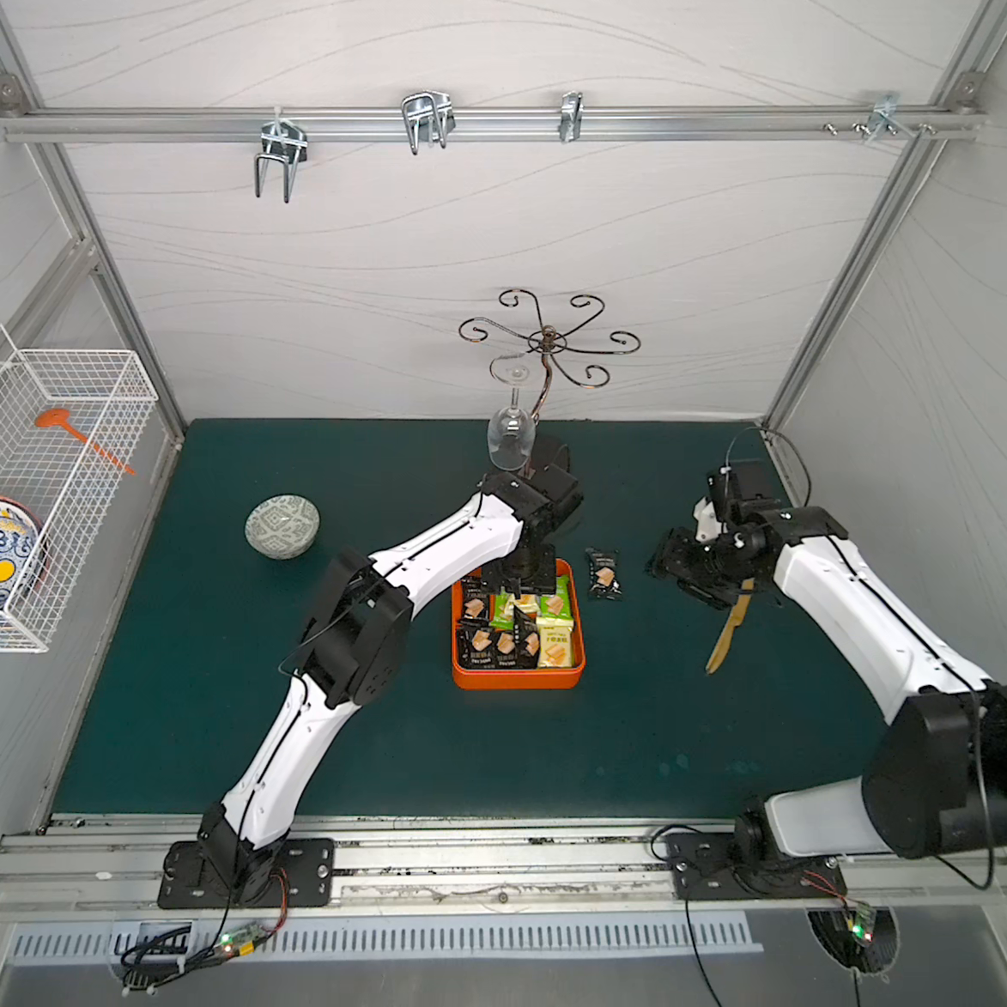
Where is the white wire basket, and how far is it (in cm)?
(7, 499), 61.2 cm
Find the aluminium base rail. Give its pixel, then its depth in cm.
(390, 870), 76.2 cm
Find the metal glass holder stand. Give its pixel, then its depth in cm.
(537, 486), 78.9 cm
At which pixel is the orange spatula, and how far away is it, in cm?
(57, 418), 79.2 cm
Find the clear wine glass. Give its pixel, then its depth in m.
(509, 438), 0.914 m
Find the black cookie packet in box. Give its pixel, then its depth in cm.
(476, 643), 90.7 cm
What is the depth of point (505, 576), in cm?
83.8
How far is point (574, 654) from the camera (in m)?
0.89
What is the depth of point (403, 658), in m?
0.60
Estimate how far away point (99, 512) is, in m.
0.70
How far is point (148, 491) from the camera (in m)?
1.19
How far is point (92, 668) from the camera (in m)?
0.97
